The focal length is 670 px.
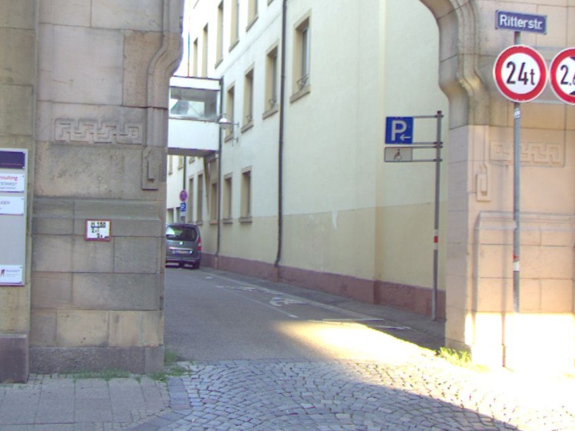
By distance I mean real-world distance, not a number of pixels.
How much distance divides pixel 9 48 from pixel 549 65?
5.58 m

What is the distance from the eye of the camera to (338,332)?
8.84m

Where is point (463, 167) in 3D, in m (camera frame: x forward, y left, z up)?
(7.68, -1.90, 0.50)

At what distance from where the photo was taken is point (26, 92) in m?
5.88

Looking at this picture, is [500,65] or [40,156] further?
[500,65]

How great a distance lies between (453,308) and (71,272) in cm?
420

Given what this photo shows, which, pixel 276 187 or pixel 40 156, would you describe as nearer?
pixel 40 156

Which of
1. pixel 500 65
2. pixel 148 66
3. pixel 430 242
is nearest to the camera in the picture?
pixel 148 66

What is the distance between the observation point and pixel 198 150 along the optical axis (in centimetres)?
2736

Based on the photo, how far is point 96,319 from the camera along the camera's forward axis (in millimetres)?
6243

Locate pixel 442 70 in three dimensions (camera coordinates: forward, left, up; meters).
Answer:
(7.81, -1.71, 1.56)

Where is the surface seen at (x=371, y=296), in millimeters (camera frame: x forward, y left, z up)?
(12497, -1487, -1427)

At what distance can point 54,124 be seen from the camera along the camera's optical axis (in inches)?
247

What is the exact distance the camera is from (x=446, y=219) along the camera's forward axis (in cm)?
789

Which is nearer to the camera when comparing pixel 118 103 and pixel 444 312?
pixel 118 103

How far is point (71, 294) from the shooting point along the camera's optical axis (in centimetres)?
618

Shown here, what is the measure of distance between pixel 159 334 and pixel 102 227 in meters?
2.02

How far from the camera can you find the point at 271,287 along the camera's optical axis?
15483mm

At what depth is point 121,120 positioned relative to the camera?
21.3ft

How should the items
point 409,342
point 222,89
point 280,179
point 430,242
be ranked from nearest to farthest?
point 409,342 → point 430,242 → point 280,179 → point 222,89

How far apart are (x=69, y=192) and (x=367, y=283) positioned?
24.0ft

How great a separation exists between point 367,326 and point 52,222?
4.93 metres

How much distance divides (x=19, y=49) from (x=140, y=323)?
108 inches
